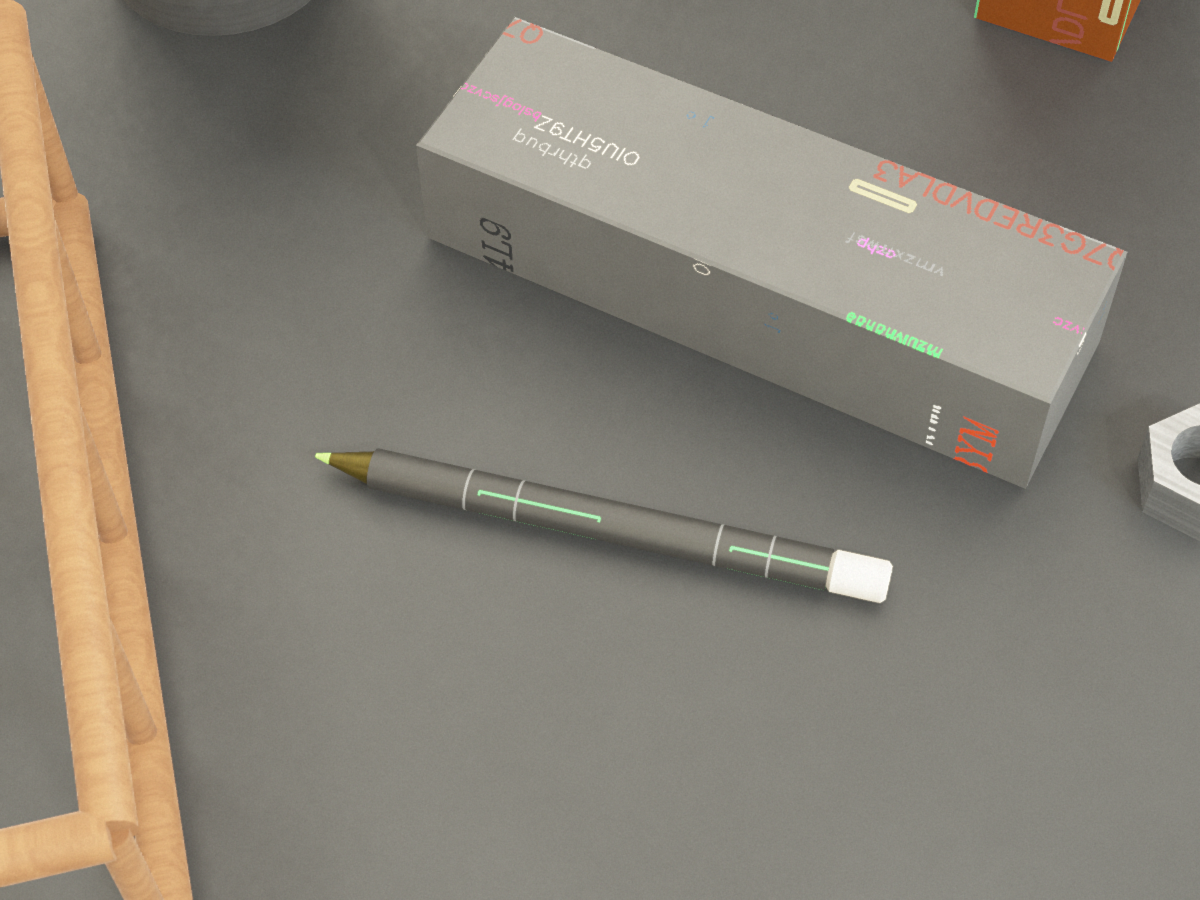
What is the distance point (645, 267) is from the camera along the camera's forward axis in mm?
501

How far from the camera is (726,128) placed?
0.51 metres

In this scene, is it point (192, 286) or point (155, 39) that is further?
point (155, 39)

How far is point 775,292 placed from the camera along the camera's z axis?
48.3 cm

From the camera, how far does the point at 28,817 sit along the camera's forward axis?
453 millimetres

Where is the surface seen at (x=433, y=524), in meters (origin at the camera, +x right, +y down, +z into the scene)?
(-0.038, 0.017, 0.492)

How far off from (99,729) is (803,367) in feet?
0.64

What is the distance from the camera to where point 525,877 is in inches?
17.50

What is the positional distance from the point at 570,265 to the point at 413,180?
0.190 ft

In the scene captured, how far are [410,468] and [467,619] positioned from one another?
3.8 centimetres

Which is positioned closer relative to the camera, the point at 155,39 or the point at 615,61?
the point at 615,61

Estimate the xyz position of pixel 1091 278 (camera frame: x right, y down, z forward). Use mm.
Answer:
(111, -39, 483)

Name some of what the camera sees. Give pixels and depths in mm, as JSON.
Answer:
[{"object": "box", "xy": [770, 247], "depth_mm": 489}]

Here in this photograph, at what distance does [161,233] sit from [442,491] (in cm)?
11.2

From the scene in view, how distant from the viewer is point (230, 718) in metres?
0.47

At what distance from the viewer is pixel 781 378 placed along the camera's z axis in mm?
508

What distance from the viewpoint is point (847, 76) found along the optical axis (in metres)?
0.57

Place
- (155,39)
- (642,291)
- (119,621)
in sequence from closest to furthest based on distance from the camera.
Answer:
(119,621) → (642,291) → (155,39)
